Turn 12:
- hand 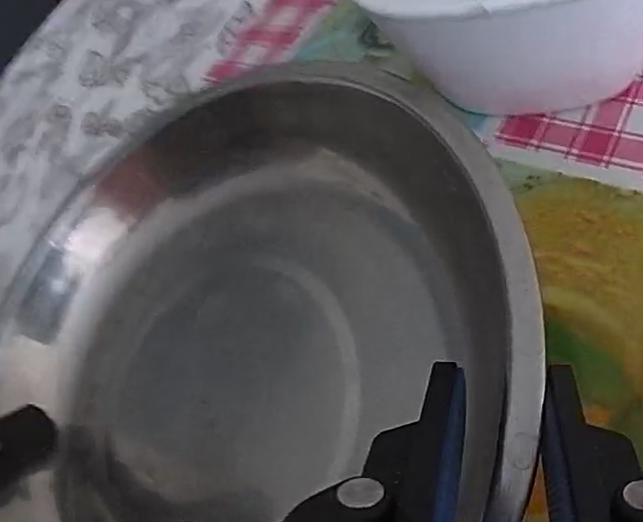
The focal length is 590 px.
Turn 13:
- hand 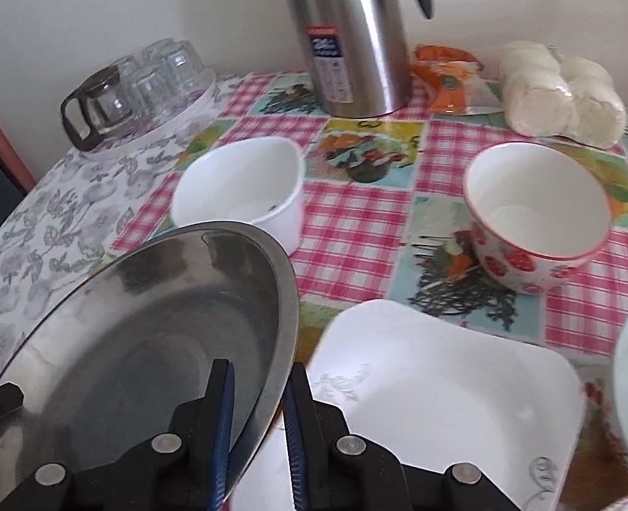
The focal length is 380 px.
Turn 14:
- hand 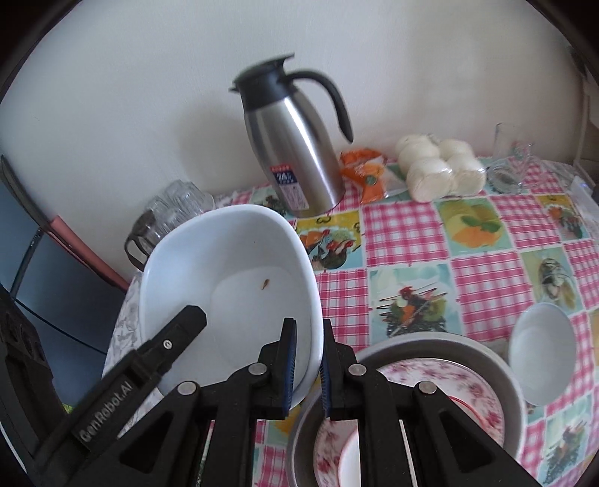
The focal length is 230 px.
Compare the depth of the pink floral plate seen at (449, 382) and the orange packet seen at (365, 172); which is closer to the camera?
pink floral plate

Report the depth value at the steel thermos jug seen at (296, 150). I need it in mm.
313

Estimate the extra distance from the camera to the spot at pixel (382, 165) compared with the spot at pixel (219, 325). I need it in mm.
213

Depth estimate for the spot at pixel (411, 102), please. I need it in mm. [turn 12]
155

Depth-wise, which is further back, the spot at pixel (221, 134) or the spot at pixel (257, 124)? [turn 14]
spot at pixel (221, 134)

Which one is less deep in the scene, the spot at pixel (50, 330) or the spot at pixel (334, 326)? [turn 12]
spot at pixel (334, 326)

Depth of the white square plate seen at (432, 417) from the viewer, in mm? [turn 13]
204

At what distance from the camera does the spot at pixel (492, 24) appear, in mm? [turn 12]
145

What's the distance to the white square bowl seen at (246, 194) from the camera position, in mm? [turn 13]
358

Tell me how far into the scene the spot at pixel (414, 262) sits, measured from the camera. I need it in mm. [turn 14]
295

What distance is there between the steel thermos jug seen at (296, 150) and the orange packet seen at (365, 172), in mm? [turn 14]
129

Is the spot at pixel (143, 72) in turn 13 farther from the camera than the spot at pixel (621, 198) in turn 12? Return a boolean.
True

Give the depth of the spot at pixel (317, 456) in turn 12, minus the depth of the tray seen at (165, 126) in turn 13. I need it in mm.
-350

